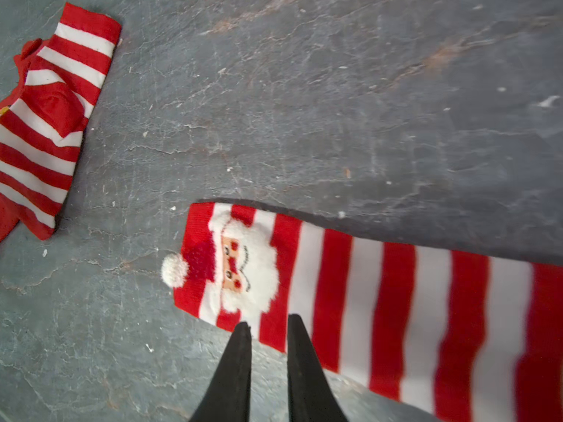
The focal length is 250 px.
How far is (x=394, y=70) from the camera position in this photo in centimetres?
15.8

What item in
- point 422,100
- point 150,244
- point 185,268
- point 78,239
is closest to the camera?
point 422,100

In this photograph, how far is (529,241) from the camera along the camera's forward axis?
0.131 m

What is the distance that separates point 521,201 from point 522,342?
6.2cm

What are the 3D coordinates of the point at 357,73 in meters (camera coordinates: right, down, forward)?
(0.049, -0.085, 0.165)

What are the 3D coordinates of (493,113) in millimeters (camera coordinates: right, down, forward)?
(114, -50, 140)

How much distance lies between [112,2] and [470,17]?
342mm

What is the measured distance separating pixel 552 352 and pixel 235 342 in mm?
140

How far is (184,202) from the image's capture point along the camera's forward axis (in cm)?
19.7

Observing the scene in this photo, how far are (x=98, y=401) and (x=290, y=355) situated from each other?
0.222m

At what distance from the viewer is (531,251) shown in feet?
0.426

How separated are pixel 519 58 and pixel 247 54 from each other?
170 mm

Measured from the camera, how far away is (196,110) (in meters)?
0.203

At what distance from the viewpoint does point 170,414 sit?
0.181 metres

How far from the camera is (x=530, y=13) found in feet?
0.457

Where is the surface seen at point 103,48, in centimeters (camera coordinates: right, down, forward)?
(-18.7, -15.9, 24.0)

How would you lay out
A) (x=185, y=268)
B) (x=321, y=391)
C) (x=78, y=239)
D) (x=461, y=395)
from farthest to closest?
(x=78, y=239) → (x=185, y=268) → (x=461, y=395) → (x=321, y=391)

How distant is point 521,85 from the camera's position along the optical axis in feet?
0.450

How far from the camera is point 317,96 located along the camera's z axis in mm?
171

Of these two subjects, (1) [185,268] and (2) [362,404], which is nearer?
(2) [362,404]

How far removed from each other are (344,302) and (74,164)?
0.286 meters

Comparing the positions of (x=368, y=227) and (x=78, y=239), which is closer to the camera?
(x=368, y=227)

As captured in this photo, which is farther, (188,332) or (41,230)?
(41,230)
